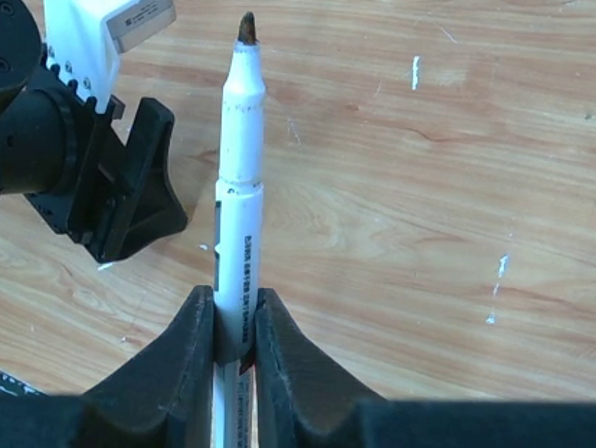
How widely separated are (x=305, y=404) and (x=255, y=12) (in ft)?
1.366

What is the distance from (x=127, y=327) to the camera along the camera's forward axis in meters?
0.384

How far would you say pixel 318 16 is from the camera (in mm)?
425

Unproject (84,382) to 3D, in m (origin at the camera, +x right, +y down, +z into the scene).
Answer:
(-0.150, 0.112, 0.380)

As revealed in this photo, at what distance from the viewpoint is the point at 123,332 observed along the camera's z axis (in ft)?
1.262

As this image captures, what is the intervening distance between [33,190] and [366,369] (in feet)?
0.707

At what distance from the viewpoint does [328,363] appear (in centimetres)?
9.6

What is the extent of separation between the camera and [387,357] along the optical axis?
0.333 metres

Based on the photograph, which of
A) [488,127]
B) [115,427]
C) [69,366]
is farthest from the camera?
[69,366]

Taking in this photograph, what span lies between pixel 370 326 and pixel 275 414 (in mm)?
270

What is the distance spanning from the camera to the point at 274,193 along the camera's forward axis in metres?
0.387

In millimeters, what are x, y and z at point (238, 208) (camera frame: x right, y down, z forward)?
(-12, -3, 113)

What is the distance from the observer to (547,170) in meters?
0.344

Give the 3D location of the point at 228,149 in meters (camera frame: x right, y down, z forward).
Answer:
(-0.014, -0.015, 0.109)

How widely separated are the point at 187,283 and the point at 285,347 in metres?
0.292

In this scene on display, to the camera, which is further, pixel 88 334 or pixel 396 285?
pixel 88 334

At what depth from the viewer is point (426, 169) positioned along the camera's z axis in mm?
364

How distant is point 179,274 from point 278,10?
21.9 cm

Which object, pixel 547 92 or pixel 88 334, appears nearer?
pixel 547 92

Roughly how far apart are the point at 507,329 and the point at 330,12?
25.6 centimetres

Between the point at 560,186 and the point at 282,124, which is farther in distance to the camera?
the point at 282,124

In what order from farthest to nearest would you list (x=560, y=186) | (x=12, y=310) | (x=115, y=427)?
(x=12, y=310), (x=560, y=186), (x=115, y=427)

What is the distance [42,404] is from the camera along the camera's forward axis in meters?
0.033
